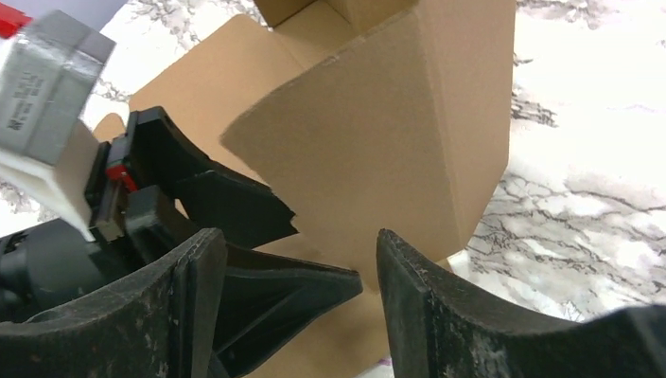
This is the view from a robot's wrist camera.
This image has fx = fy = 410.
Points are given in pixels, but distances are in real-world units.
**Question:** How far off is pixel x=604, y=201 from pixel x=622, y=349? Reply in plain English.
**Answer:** In the real scene, pixel x=622, y=349 and pixel x=604, y=201 are separated by 0.243 m, point to point.

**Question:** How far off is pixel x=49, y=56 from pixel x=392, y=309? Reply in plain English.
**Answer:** In the real scene, pixel x=392, y=309 and pixel x=49, y=56 are separated by 0.128 m, point to point.

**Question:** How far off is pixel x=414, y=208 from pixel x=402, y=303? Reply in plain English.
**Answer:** In the real scene, pixel x=402, y=303 and pixel x=414, y=208 are separated by 0.090 m, point to point.

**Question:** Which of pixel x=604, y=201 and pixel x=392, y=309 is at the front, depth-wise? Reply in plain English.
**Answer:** Between pixel x=604, y=201 and pixel x=392, y=309, the one closer to the camera is pixel x=392, y=309.

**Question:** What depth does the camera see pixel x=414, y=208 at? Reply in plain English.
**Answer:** The range from the camera to pixel x=414, y=208 is 0.192 m.

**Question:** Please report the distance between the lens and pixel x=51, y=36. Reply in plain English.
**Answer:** Looking through the camera, pixel x=51, y=36 is about 0.122 m away.

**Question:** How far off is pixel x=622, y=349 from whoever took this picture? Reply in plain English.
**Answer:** Looking through the camera, pixel x=622, y=349 is about 0.036 m away.

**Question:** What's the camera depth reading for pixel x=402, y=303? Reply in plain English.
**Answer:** From the lens, pixel x=402, y=303 is about 0.106 m away.

